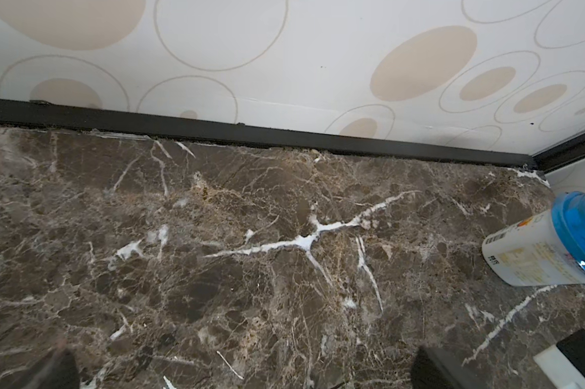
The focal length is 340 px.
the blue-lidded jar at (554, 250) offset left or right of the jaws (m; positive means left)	-0.32
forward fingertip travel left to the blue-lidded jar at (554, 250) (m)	0.22
